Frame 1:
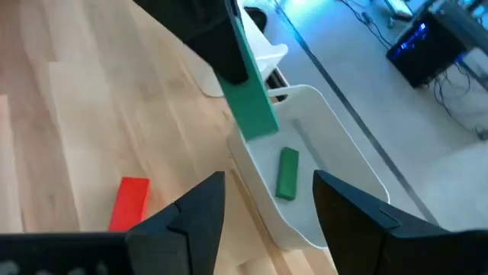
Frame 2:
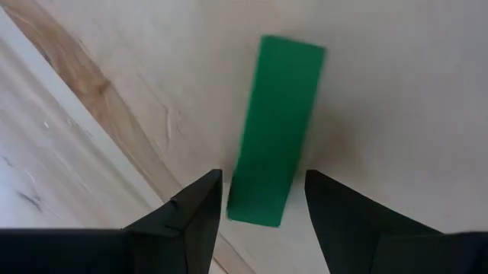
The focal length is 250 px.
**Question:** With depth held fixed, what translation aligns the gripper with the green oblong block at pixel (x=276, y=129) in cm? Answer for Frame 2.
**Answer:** Right by 0.2 cm / up by 2.5 cm

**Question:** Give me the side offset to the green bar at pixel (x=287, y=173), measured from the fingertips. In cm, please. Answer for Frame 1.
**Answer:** Right by 4.2 cm

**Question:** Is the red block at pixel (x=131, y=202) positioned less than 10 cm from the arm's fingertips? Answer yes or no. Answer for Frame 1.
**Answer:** No

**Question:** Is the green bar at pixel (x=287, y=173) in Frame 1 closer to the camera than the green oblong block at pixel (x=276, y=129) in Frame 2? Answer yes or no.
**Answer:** No

